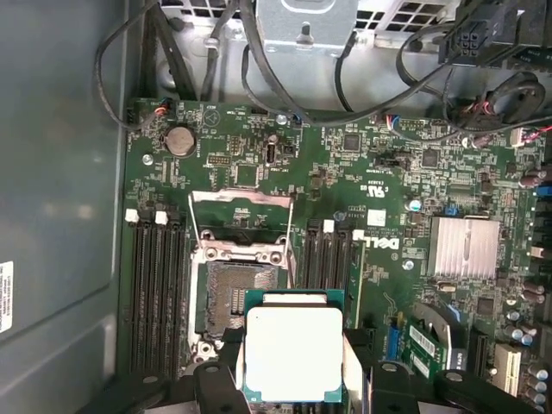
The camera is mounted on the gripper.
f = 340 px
When the silver finned heatsink is dragged toward the photo's centre, which side of it leads, left or right?
(1) left (2) right
(1)
To slide the silver finned heatsink away from the centre of the photo, which side of it should I push, left or right?
(1) left (2) right
(1)
